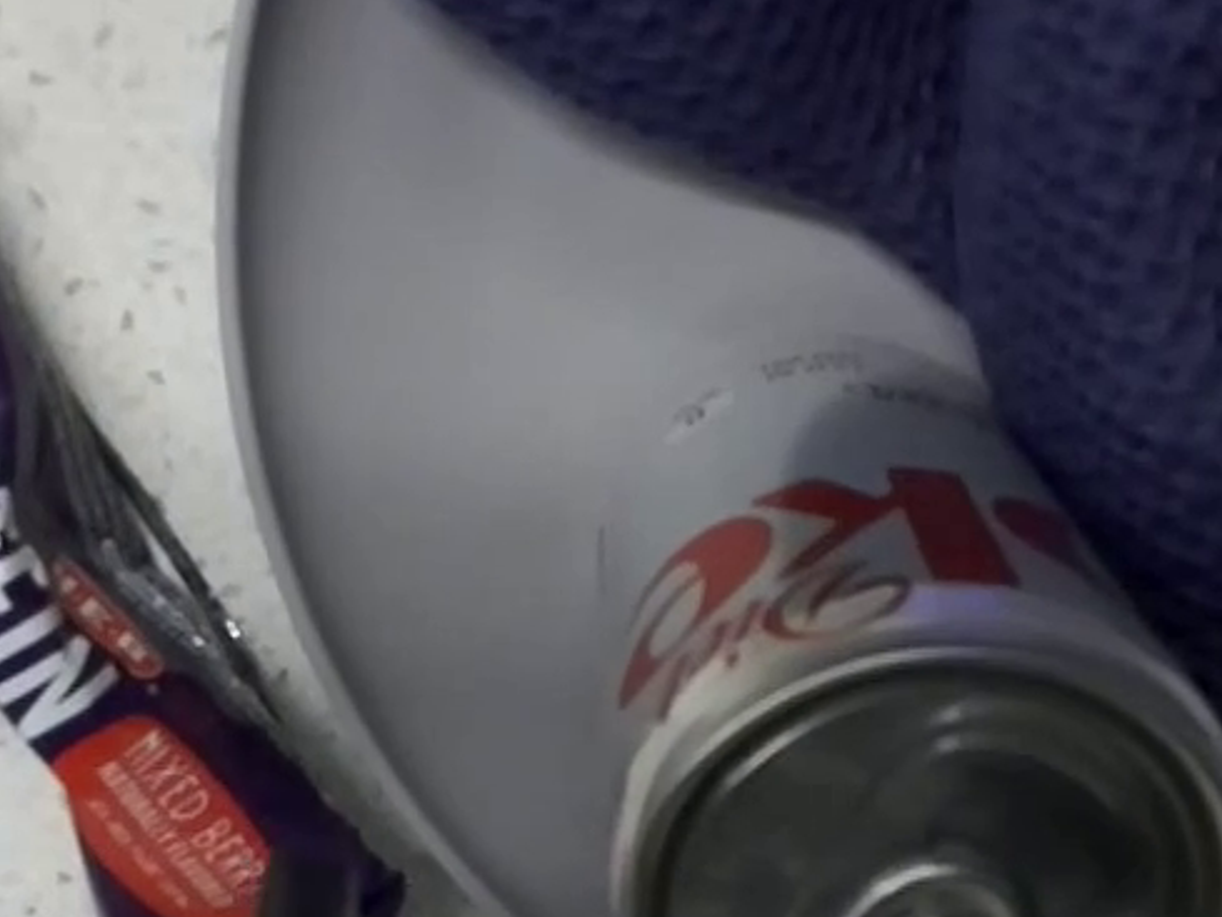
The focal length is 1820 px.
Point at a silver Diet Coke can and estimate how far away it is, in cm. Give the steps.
Pixel: (940, 878)
Edges: (624, 802), (1220, 732)
Apparent size = sqrt((1220 - 624)^2 + (802 - 732)^2) = 600 px
True size: about 4.9 cm
Depth = focal length * true size / apparent size = 1820 * 4.9 / 600 = 14.9 cm
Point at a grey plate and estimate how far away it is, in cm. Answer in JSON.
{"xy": [483, 271], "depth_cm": 23.2}
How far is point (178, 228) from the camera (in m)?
0.237
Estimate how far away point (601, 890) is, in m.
0.261
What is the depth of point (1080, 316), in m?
0.197
